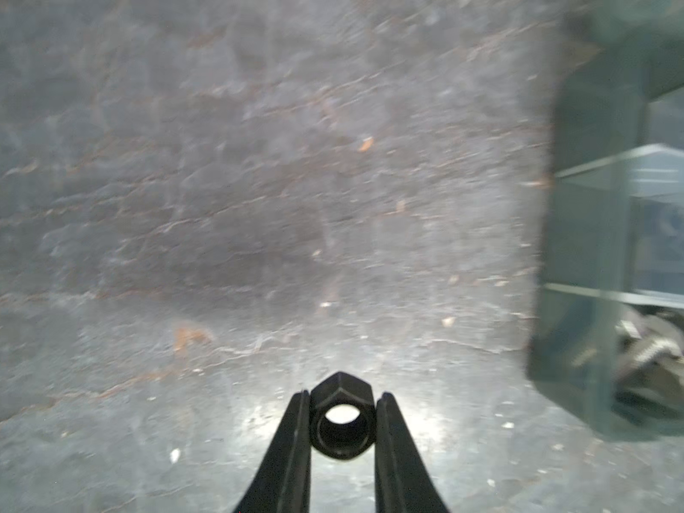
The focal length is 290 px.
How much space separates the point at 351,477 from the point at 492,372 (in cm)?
10.4

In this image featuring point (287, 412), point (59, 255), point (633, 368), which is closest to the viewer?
point (287, 412)

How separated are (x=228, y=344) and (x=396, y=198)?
12.2 centimetres

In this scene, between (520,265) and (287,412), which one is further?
(520,265)

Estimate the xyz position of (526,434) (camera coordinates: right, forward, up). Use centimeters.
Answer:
(12.0, 18.9, -10.8)

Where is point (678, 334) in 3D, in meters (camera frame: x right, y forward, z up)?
(0.205, 0.175, -0.044)

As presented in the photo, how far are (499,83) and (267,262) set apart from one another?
179 millimetres

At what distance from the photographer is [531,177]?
0.185 m

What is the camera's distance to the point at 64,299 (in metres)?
0.143

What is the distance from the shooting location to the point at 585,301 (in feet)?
0.504

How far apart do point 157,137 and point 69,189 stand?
0.160ft

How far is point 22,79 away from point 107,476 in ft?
0.623

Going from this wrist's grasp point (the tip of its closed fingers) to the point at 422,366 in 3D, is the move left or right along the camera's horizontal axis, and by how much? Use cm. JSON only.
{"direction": "right", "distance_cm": 5.0}

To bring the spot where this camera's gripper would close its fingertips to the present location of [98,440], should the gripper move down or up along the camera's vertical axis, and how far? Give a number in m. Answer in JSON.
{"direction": "down", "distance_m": 0.039}

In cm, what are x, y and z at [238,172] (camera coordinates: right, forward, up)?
(-5.6, 15.5, 4.3)

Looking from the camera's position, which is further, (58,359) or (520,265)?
(520,265)

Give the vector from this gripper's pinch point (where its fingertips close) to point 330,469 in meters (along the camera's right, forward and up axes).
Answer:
(-0.006, 0.072, -0.066)

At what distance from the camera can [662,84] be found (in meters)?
0.178

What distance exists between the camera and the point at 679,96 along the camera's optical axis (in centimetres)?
18.3

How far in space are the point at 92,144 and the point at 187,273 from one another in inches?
3.01

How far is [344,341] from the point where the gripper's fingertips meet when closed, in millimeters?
72

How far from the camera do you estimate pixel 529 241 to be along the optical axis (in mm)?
186

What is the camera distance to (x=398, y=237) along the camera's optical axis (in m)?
0.171

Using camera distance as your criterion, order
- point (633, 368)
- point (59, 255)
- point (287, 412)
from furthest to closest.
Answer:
point (633, 368), point (59, 255), point (287, 412)

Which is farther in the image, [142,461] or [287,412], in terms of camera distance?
[142,461]

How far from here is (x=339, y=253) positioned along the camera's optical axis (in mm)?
165

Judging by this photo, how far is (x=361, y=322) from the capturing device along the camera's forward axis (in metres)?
0.169
